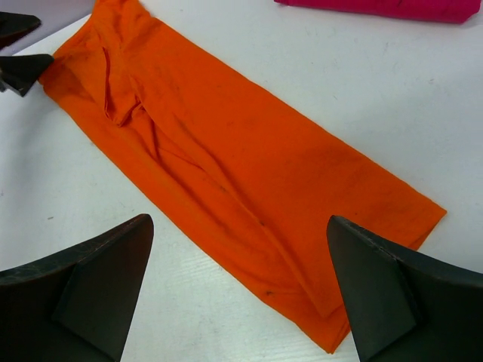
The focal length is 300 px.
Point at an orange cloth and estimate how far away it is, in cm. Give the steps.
Pixel: (226, 151)
Opposite edges: (163, 212), (261, 88)
Apparent size = √((261 − 163)² + (212 − 88)²) = 158 px
Actual size ≈ 19.7 cm
Distance from the camera = focal length × actual size / apparent size = 300 × 19.7 / 158 = 37.4 cm
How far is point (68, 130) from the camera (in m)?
0.47
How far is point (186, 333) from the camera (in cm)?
32.8
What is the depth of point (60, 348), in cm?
7.6
